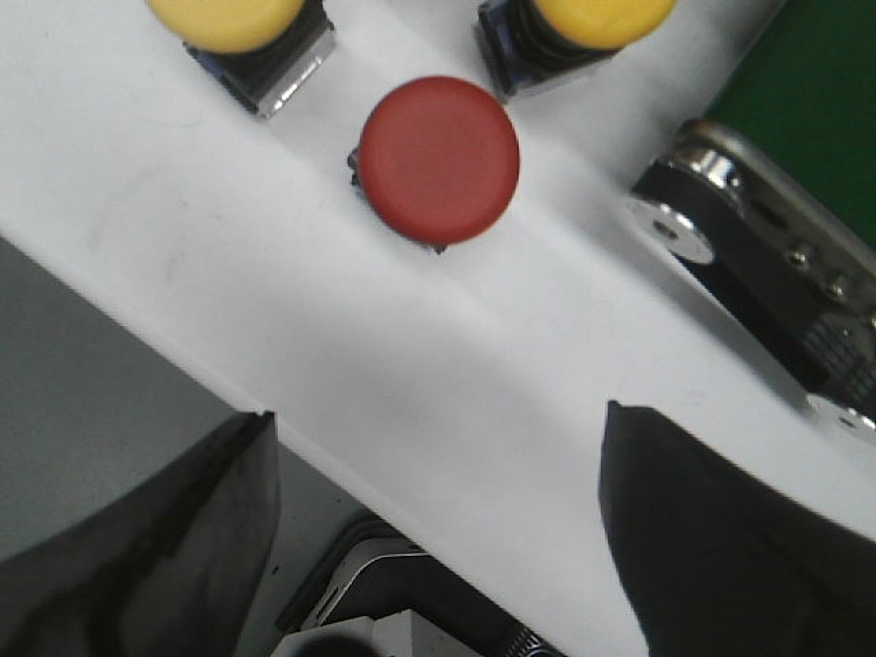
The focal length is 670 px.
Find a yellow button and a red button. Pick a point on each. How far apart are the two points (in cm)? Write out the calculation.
Yellow button: pixel (216, 26), depth ≈ 14.8 cm
Red button: pixel (440, 153), depth ≈ 15.5 cm
Gap across the image ≈ 5.6 cm
Depth gap = 15.5 − 14.8 = 0.7 cm
Total distance = √(gap across the image² + depth gap²) = √(5.6² + 0.7²) = 5.6 cm
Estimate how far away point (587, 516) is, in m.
0.243
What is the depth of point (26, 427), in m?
0.991
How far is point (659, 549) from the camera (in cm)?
9.9
